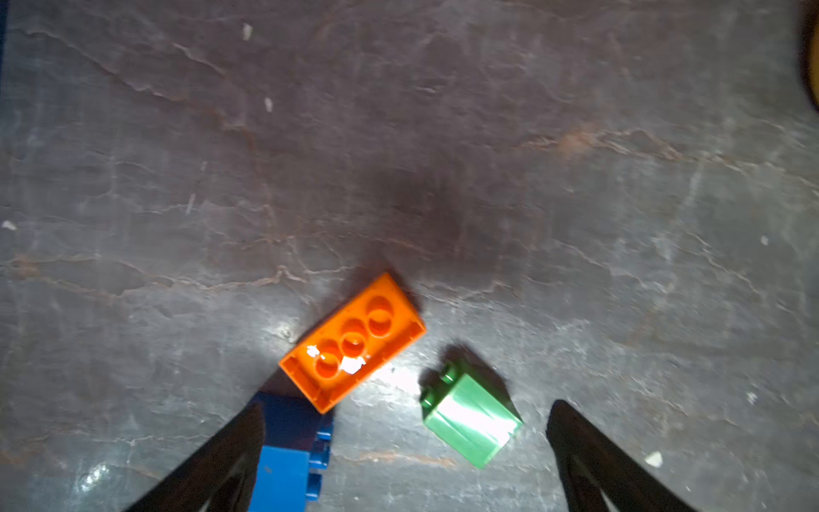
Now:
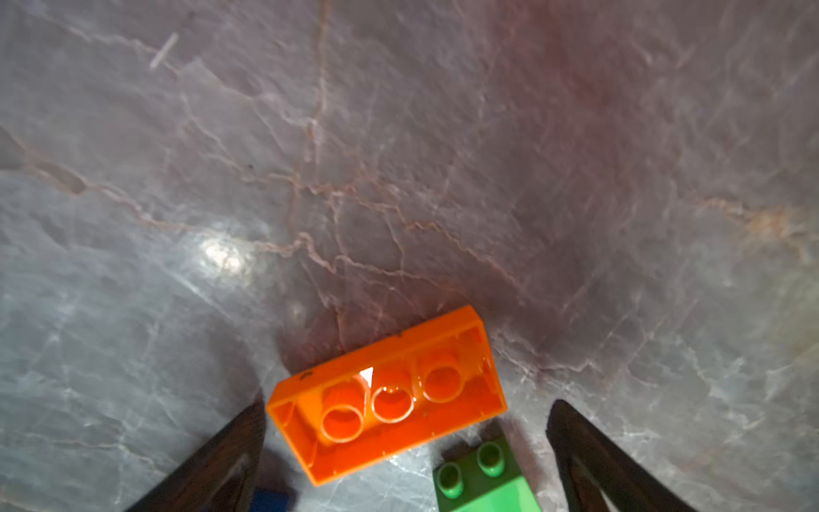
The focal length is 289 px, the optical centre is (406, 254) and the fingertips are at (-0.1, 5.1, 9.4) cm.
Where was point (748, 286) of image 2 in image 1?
[589, 185]
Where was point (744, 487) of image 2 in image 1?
[704, 345]
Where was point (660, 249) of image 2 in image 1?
[503, 188]
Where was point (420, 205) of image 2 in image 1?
[337, 224]
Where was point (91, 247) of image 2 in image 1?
[182, 313]
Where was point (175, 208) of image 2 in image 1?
[215, 277]
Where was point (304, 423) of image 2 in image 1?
[306, 374]
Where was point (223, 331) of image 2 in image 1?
[256, 338]
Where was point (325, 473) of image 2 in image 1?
[325, 403]
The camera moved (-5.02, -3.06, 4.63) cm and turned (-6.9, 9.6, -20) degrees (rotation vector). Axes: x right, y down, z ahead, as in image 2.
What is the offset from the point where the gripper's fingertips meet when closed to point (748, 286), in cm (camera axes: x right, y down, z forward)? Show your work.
In image 1: (589, 185)
Lens distortion: small
Without the rotation = (589, 185) rotated by (6.9, -9.6, 20) degrees = (548, 211)
Shift in x = 548 − 748 = -200 px
Pixels from centre = 548 − 406 = 142 px
Depth = (focal length × move right − pixels from centre × move ahead) / shift = (289 × (-5.02) − 142 × 4.63) / (-200) = (-1450.78 − 657.46) / (-200) = -2108.24 / (-200) = 10.5 cm
Right of the camera = (x − centre x) × depth / focal length = (748 − 406) × 10.5 / 289 = 12.4 cm
Down from the camera = (y − centre y) × depth / focal length = (286 − 254) × 10.5 / 289 = 1.2 cm
Offset = (right, down, depth) − fingertips = (12.4, 1.2, 10.5) − (-0.1, 5.1, 9.4) = (12.5, -3.9, 1.1) cm
If I closed now, would that point be between the fingertips? no
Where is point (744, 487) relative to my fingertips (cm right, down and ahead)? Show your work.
In image 1: (704, 345)
Lens distortion: small
Without the rotation = (704, 345) rotated by (6.9, -9.6, 20) degrees = (576, 372)
Shift in x = 576 − 744 = -168 px
Pixels from centre = 576 − 406 = 170 px
Depth = (focal length × move right − pixels from centre × move ahead) / shift = (289 × (-5.02) − 170 × 4.63) / (-168) = (-1450.78 − 787.1) / (-168) = -2237.88 / (-168) = 13.3 cm
Right of the camera ≈ 15.6 cm
Down from the camera ≈ 10.1 cm
Offset = (right, down, depth) − fingertips = (15.6, 10.1, 13.3) − (-0.1, 5.1, 9.4) = (15.7, 5.0, 3.9) cm
If I closed now, would that point be between the fingertips? no
